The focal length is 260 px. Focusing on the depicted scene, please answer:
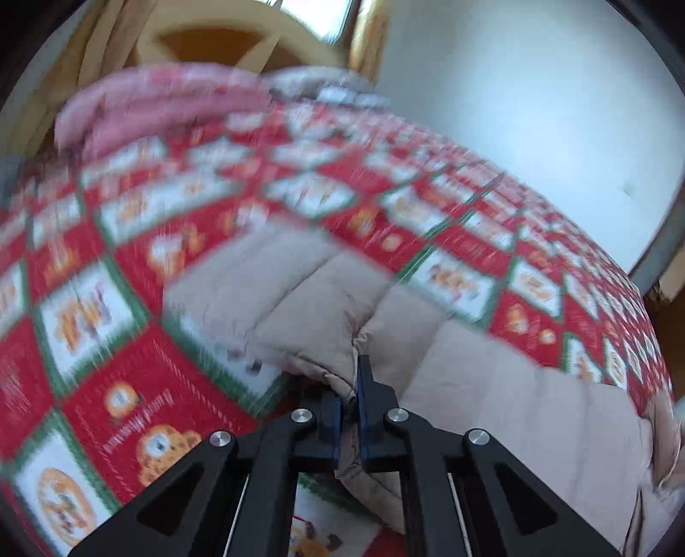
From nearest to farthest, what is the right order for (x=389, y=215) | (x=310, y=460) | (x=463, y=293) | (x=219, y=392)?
1. (x=310, y=460)
2. (x=219, y=392)
3. (x=463, y=293)
4. (x=389, y=215)

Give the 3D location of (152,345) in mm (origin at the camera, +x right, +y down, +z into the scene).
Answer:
(-117, 32, 126)

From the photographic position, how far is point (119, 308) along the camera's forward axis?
0.440ft

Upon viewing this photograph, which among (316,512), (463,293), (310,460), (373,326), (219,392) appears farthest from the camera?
(463,293)

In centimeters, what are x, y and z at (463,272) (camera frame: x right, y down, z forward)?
(12.8, -2.2, 26.3)

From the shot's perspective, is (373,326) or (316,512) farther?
(373,326)

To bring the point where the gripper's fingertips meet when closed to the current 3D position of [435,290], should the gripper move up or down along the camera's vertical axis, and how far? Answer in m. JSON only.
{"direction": "up", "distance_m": 0.037}

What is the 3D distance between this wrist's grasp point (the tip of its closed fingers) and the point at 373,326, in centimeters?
2.9

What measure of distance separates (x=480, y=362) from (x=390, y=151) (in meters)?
0.491

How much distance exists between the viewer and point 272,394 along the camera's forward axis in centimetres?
13.1

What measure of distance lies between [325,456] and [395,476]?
0.202ft

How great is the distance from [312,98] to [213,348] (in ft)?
3.474

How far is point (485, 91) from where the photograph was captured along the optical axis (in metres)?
1.235

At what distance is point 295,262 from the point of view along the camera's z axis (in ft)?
0.568

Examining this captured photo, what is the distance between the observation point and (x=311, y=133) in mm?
475

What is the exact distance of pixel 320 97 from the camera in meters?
0.843

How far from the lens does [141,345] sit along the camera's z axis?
0.405ft

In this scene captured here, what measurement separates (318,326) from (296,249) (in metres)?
0.070

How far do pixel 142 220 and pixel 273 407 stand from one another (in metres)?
0.226

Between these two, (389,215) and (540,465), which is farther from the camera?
(389,215)

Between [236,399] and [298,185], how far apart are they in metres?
0.262

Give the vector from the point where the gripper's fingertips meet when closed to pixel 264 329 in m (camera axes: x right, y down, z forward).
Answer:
(-0.042, -0.016, 0.003)

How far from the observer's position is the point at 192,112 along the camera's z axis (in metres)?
0.419

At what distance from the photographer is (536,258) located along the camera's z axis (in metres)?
0.331

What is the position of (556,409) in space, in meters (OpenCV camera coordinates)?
(0.145, 0.080, 0.124)

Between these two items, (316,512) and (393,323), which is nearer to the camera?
(316,512)

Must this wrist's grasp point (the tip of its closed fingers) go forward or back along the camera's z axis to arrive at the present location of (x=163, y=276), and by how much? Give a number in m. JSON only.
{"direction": "forward", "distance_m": 0.033}
